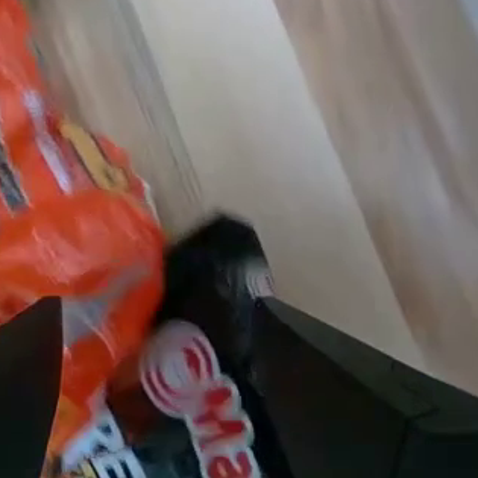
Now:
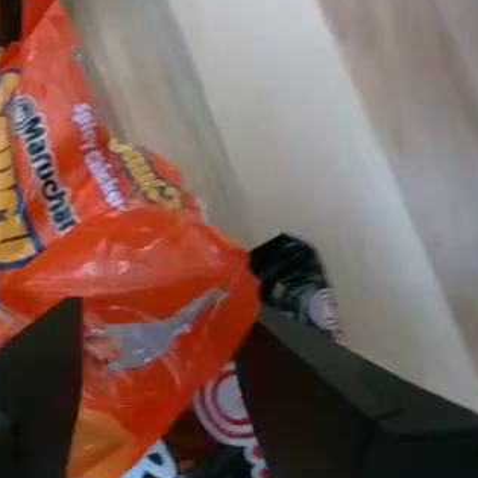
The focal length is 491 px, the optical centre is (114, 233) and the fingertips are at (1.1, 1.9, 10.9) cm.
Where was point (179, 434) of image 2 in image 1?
[126, 407]
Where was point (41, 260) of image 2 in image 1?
out of view
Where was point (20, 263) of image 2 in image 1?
out of view
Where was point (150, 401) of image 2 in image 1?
[90, 375]
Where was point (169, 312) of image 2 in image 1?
[105, 292]
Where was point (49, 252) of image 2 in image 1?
out of view
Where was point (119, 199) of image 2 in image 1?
[68, 183]
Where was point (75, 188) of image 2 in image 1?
[26, 173]
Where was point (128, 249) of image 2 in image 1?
[73, 234]
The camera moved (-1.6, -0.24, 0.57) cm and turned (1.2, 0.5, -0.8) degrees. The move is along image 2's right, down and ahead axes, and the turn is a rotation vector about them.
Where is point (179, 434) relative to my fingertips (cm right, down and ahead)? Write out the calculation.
Same point in image 1: (126, 407)
Lens distortion: small
With the camera's turn undone = (126, 407) rotated by (-1.2, -0.5, 0.8) degrees = (119, 419)
Disparity in x = 119 - 179 = -60 px
Pixels from centre = 119 - 114 = 5 px
Depth = (focal length · move right - pixels from centre · move ahead) / disparity = (491 · (-1.6) - 5 · 0.57) / (-60) = (-785.6 - 2.85) / (-60) = -788.45 / (-60) = 13.1 cm
Right of the camera = (x - centre x) · depth / focal length = (179 - 114) · 13.1 / 491 = 1.7 cm
Down from the camera = (y - centre y) · depth / focal length = (434 - 233) · 13.1 / 491 = 5.4 cm
Offset = (right, down, depth) - fingertips = (1.7, 5.4, 13.1) - (1.1, 1.9, 10.9) = (0.6, 3.5, 2.2) cm
Would closing now pinch that exact spot? no
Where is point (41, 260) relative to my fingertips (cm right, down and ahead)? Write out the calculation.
Same point in image 1: out of view, so can't triangulate
Estimated depth ≈ 12.0 cm
Right of the camera = (x - centre x) · depth / focal length = (41 - 114) · 12.0 / 491 = -1.8 cm
Down from the camera = (y - centre y) · depth / focal length = (260 - 233) · 12.0 / 491 = 0.7 cm
Offset = (right, down, depth) - fingertips = (-1.8, 0.7, 12.0) - (1.1, 1.9, 10.9) = (-2.9, -1.2, 1.1) cm
Would closing now pinch that exact spot? maybe
